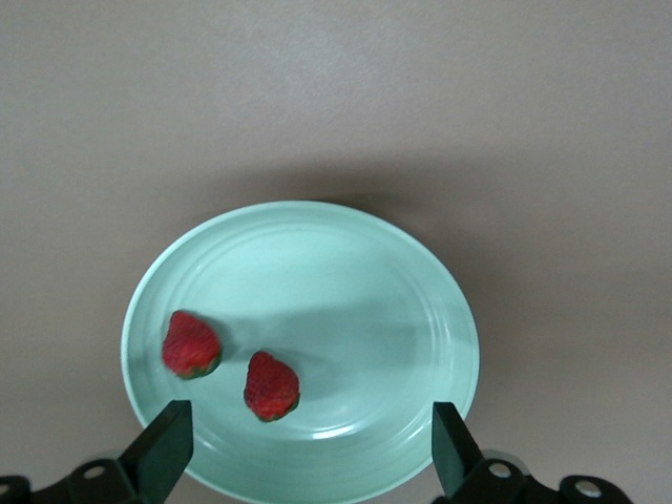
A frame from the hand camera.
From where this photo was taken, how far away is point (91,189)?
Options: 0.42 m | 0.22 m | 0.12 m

0.22 m

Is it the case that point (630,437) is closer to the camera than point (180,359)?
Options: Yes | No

No

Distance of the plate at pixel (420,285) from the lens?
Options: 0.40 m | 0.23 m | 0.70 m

0.23 m

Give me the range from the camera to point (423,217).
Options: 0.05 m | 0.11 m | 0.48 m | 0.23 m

0.23 m

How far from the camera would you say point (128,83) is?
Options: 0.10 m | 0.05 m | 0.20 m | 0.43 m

0.20 m

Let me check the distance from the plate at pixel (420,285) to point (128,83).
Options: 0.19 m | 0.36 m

0.19 m

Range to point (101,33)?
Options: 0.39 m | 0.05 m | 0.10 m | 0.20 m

0.20 m

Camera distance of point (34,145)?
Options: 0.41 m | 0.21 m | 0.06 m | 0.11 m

0.21 m

